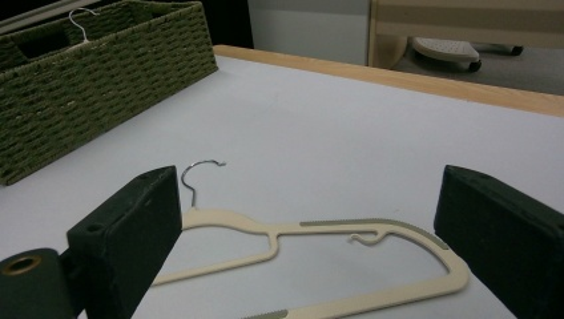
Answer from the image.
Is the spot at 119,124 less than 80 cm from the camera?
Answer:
Yes.
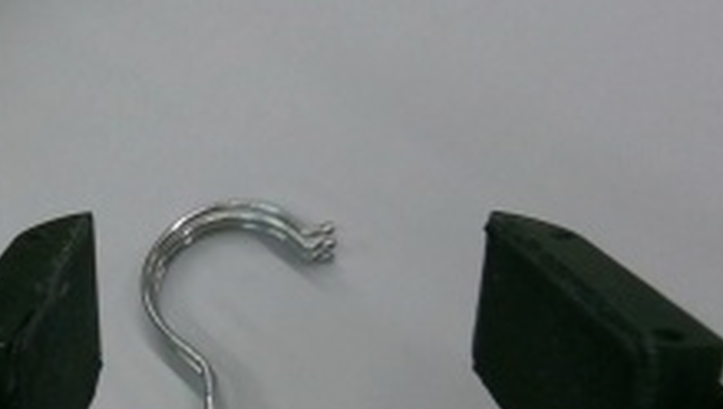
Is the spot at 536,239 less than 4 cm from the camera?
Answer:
No.
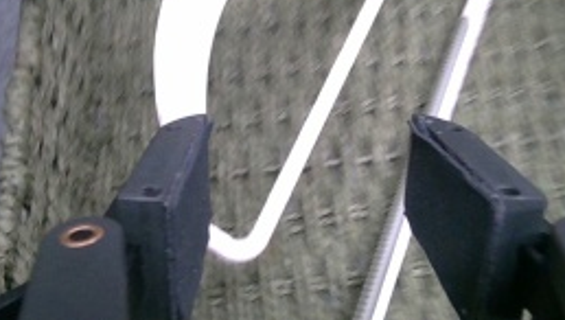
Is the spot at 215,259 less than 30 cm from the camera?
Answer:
Yes.
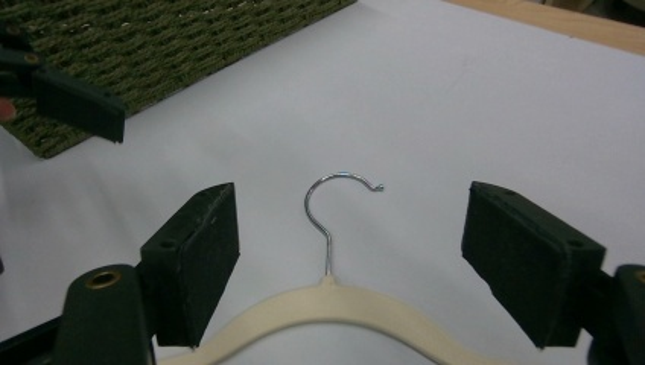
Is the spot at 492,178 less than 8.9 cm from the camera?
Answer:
No.
